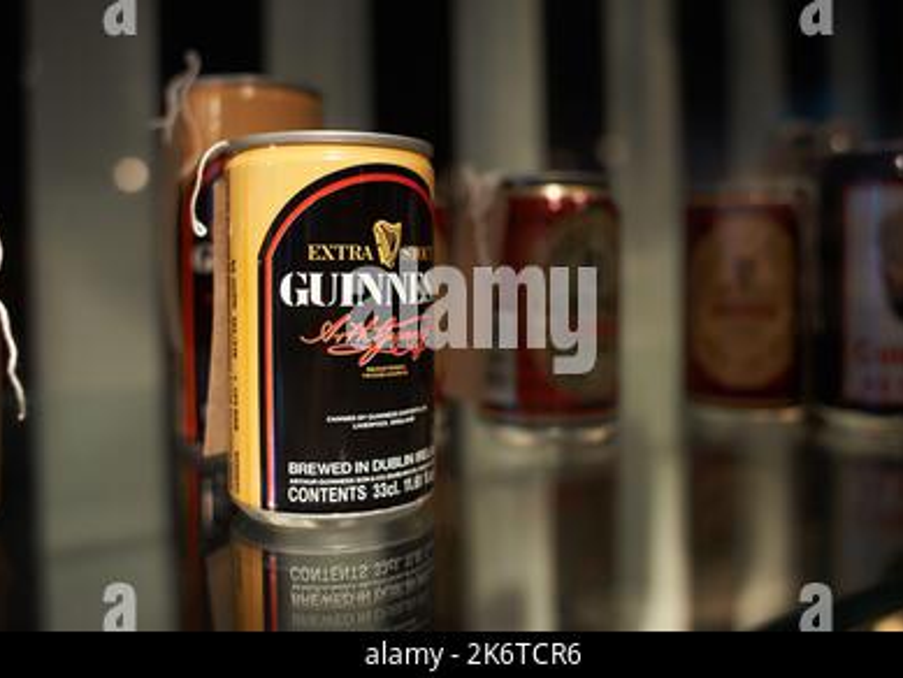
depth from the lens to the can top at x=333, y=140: about 46.0 centimetres
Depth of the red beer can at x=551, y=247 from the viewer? about 58.8 centimetres
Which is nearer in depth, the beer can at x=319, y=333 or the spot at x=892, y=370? the beer can at x=319, y=333
